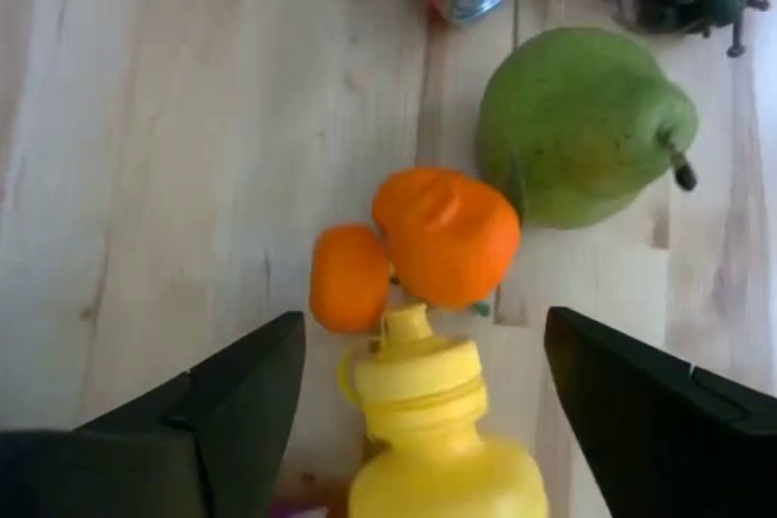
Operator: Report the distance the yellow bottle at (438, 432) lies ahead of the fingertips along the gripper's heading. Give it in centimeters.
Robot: about 3.1 centimeters
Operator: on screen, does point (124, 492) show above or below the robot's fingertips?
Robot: below
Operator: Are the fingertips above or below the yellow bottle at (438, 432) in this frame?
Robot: above
